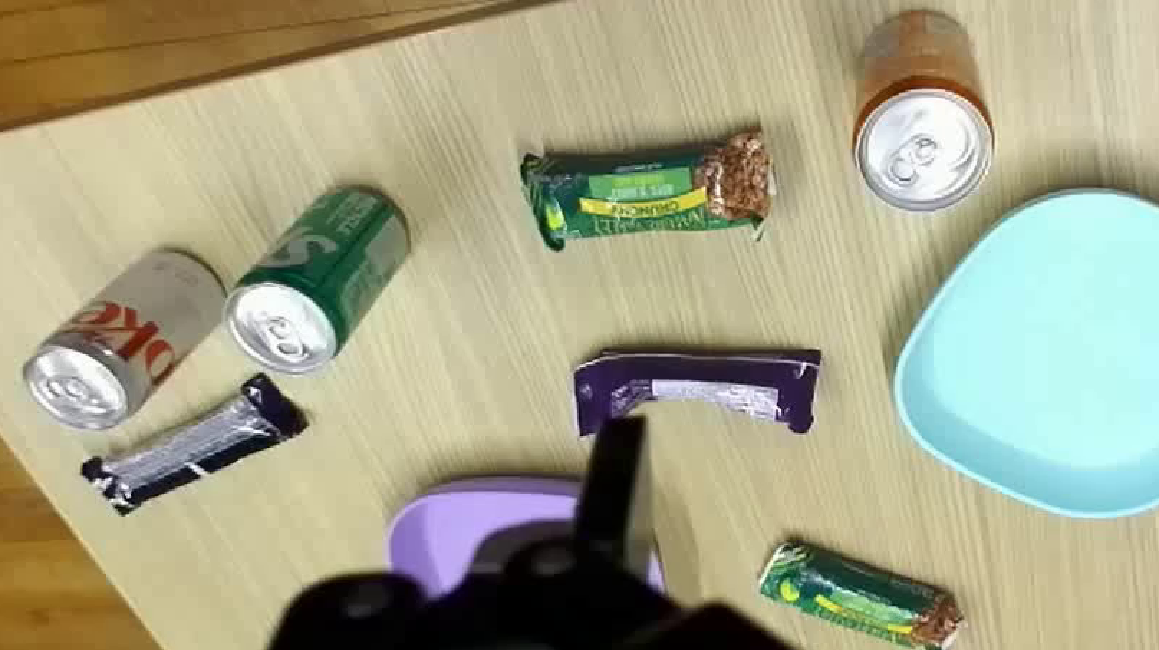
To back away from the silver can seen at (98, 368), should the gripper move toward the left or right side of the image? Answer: right
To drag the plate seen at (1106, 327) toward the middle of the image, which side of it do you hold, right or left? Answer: left
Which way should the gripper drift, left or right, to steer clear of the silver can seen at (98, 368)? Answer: right
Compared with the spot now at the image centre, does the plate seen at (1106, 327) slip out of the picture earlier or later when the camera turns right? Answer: later
